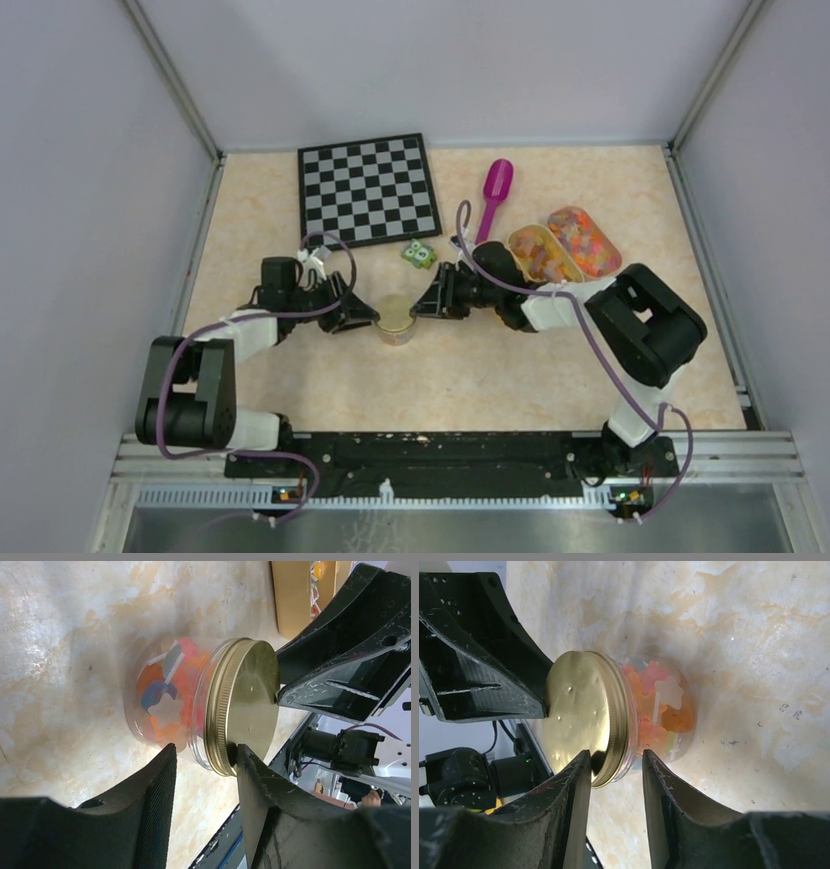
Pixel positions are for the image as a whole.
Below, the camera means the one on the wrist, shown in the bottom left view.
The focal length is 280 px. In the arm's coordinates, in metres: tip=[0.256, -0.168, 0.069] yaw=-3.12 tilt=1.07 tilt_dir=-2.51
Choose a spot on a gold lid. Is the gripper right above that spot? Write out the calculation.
Gold lid: at (248, 695)
Going straight down, the gripper lands at: (206, 750)
Offset right in the picture ≈ 0.027 m
Offset up in the picture ≈ 0.025 m
Picture right, in the arm's axes = (cos(yaw), sin(yaw)) = (cos(-3.12), sin(-3.12)) = (-1.000, -0.022)
Picture up, in the arm's axes = (-sin(yaw), cos(yaw)) = (0.022, -1.000)
Move = offset right × picture right + offset up × picture up = 0.027 × (-1.000, -0.022) + 0.025 × (0.022, -1.000) = (-0.026, -0.026) m
Target = tip + move = (0.256, -0.168) + (-0.026, -0.026) = (0.230, -0.194) m
Length of the move = √((-0.026)² + (-0.026)²) = 0.037 m
Lined up (within 0.02 m)? 0.037 ≥ 0.02, so no
